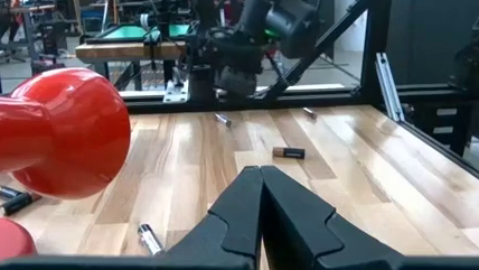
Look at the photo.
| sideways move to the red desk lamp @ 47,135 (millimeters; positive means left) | 153 |
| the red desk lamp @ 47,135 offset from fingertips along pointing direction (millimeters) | 162 |
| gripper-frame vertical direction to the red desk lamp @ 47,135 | down |
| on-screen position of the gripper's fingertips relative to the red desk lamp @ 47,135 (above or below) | below |
